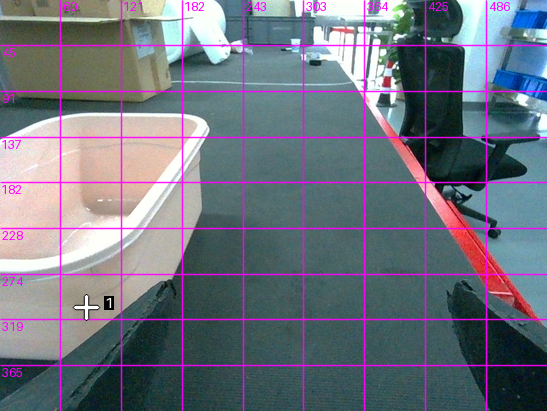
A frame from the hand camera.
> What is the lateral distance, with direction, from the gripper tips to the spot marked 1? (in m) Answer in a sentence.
It comes to 0.155 meters left.
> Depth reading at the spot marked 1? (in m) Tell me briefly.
Approximately 0.255 meters.
